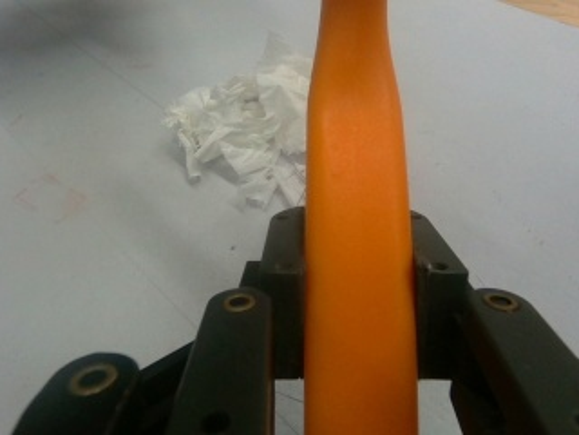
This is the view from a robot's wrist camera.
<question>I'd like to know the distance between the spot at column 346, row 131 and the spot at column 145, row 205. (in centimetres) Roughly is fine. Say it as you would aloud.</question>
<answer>Nineteen centimetres.</answer>
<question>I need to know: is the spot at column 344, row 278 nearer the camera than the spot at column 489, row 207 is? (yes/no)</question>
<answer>Yes.</answer>
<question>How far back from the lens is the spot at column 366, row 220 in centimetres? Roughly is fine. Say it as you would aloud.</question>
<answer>Eight centimetres.</answer>
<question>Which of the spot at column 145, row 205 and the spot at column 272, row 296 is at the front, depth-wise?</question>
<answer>The spot at column 272, row 296.</answer>
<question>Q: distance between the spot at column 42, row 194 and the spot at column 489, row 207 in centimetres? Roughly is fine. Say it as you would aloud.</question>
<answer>Twenty-nine centimetres.</answer>
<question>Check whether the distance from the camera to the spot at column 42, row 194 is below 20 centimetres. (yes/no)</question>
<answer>No.</answer>
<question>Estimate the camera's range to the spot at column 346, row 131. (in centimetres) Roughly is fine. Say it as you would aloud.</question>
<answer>Nine centimetres.</answer>
